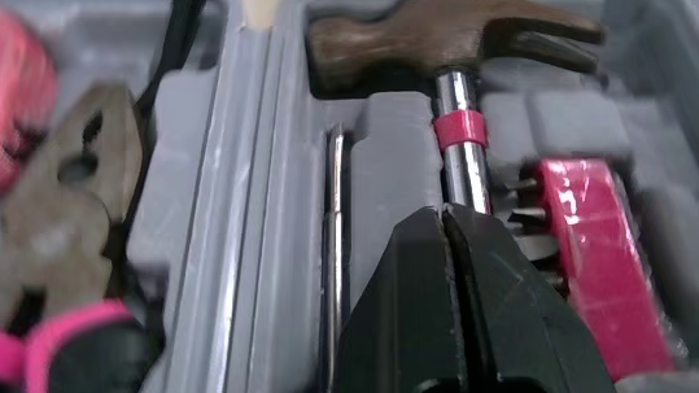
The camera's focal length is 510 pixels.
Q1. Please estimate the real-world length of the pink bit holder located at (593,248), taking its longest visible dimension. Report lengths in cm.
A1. 4.4 centimetres

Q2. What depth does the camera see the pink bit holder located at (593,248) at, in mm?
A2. 97 millimetres

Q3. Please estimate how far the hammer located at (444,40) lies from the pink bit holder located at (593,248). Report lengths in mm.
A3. 62 millimetres

